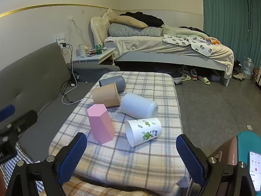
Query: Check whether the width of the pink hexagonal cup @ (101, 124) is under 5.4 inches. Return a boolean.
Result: True
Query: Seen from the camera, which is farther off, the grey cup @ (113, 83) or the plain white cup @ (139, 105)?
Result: grey cup
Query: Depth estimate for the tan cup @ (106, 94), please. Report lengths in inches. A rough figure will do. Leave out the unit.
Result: 16
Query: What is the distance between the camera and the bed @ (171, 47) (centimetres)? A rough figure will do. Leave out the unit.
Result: 145
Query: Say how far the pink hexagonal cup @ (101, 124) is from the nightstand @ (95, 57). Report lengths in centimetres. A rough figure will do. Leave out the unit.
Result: 112
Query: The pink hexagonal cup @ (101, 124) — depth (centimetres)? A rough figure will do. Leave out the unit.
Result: 29
